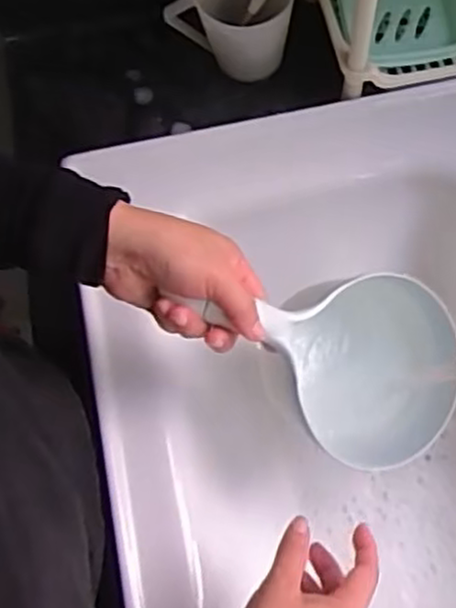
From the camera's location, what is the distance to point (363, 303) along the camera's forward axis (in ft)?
1.929

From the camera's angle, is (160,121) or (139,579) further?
(160,121)

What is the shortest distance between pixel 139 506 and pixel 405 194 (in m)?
0.340

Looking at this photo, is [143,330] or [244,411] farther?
[244,411]

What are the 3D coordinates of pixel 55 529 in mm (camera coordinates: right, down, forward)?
(-81, 108, 372)

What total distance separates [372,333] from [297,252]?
10.0 centimetres

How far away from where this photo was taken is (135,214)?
42.1 centimetres

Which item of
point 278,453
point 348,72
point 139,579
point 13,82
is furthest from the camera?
point 13,82

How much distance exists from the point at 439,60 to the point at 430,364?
0.283 meters

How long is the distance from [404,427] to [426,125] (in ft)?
0.897

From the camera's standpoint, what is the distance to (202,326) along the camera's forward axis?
0.452 metres

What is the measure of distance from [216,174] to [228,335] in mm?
220

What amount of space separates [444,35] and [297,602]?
1.694ft

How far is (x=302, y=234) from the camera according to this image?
0.626 metres

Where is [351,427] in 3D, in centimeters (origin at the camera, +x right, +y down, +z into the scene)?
(10.3, 10.0, 58.6)

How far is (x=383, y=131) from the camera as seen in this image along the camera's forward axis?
0.628 m

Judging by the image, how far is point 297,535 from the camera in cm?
45.8

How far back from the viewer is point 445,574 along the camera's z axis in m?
0.638

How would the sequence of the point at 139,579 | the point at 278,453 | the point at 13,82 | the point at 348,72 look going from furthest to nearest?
the point at 13,82
the point at 278,453
the point at 348,72
the point at 139,579

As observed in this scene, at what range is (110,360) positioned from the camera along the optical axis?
1.828 feet

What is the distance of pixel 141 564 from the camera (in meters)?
0.547

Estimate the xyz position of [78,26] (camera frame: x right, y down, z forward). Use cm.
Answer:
(-14.6, -27.6, 70.9)
